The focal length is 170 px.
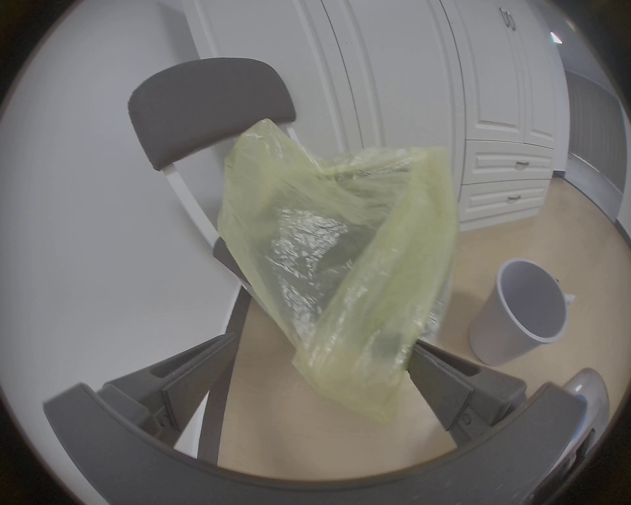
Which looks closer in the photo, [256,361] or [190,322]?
[190,322]

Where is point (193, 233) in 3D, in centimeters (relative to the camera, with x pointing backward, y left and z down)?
(-50.6, 41.7, -6.8)

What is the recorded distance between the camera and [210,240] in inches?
12.19

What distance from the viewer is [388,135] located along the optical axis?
45.2 cm

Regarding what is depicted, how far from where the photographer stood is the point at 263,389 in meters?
0.451

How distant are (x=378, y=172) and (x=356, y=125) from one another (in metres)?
0.291

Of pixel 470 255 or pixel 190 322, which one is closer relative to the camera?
pixel 190 322

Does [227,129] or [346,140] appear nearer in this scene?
[227,129]

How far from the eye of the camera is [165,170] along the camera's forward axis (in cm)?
22.4

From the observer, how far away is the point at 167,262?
39.6 cm

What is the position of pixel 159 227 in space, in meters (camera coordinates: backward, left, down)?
(-0.381, 0.450, -0.076)

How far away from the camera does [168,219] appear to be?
1.364ft

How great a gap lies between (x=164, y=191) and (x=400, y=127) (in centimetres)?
76.7

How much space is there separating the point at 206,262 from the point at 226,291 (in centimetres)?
14.2

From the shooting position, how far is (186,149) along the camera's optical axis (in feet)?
0.752

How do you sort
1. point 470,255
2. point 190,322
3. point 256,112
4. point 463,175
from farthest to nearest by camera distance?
point 470,255 > point 463,175 > point 190,322 > point 256,112

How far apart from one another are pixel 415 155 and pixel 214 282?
70.1 centimetres

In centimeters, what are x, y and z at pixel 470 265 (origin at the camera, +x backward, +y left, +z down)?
(-55.3, -64.2, 5.0)

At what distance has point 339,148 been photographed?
492 mm

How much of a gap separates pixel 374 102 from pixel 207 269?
77.2cm

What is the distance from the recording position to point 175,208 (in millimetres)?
444

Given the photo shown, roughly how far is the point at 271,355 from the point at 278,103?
77.3 cm

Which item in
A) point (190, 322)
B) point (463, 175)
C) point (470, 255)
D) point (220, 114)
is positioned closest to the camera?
point (220, 114)
